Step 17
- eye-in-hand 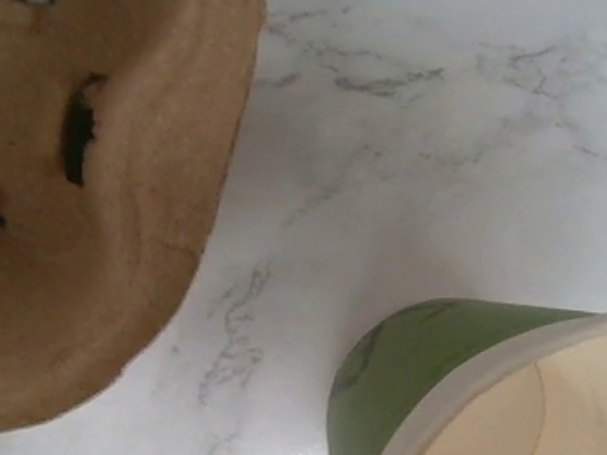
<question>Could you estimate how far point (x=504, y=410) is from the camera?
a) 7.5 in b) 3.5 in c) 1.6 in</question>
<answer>a</answer>
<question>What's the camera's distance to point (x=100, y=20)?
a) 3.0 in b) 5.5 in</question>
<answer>b</answer>
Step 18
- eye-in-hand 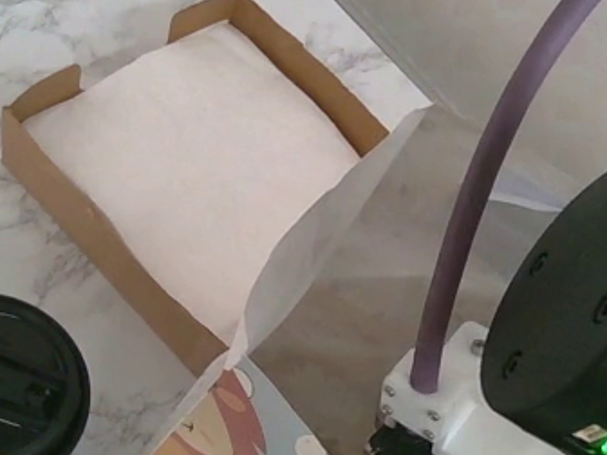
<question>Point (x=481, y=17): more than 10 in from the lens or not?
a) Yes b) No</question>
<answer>a</answer>
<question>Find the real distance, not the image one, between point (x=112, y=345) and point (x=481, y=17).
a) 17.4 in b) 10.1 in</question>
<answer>a</answer>
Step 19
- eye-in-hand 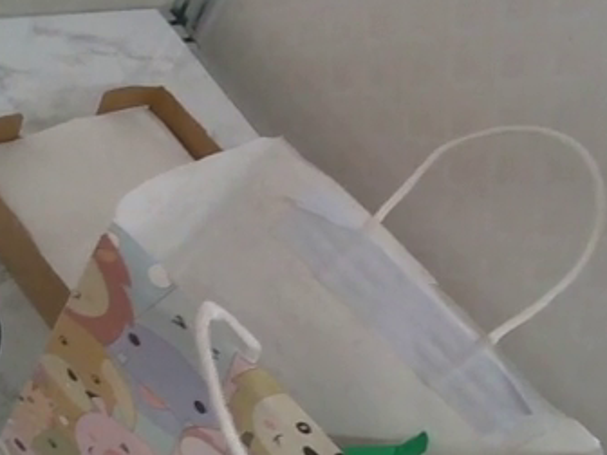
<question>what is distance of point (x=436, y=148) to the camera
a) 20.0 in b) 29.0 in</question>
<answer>b</answer>
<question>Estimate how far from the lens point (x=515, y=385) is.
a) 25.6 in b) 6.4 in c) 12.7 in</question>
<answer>c</answer>
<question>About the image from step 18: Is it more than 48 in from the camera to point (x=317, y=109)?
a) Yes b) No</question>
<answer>b</answer>
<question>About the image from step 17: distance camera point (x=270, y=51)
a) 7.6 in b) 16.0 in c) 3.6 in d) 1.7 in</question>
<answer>a</answer>
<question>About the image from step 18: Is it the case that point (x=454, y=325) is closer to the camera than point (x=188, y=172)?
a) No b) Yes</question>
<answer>b</answer>
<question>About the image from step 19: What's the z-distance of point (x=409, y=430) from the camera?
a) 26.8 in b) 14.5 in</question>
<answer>b</answer>
